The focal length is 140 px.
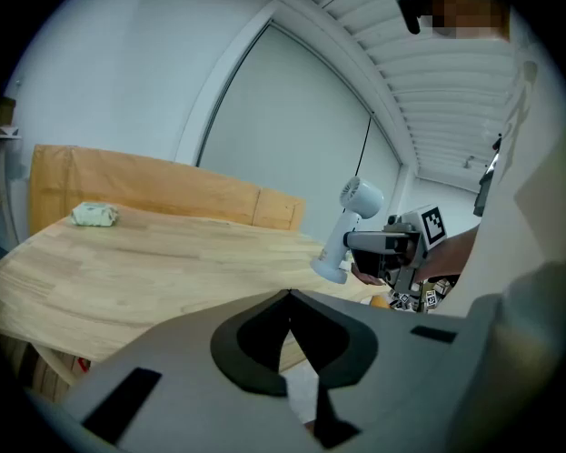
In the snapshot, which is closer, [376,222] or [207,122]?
[207,122]

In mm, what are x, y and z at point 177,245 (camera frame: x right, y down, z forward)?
(-355, 64, 398)

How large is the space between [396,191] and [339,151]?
224.4 centimetres

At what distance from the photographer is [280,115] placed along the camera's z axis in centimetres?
97.4

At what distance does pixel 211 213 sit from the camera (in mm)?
757

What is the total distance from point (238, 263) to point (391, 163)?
3.18m

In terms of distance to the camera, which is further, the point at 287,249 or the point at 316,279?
the point at 287,249

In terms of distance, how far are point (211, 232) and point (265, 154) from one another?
0.79 metres

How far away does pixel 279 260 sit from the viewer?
53.8 centimetres

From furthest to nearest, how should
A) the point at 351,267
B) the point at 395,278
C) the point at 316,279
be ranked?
the point at 351,267 → the point at 316,279 → the point at 395,278

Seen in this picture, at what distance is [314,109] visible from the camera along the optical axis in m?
1.09

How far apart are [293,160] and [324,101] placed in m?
0.78

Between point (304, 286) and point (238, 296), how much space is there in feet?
0.68

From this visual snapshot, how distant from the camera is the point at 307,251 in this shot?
2.405ft

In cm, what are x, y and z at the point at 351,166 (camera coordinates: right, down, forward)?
(89.2, -78.2, 159.7)

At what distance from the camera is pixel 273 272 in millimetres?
442

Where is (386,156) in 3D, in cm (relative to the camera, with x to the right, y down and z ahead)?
(190.5, -128.0, 198.9)

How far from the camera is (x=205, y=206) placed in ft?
2.38

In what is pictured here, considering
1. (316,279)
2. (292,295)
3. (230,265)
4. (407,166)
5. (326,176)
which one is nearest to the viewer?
(292,295)

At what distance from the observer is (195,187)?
66.7 cm

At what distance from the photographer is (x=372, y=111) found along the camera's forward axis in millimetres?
1405

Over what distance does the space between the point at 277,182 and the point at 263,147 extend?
32.0 centimetres

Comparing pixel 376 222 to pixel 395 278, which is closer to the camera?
pixel 395 278
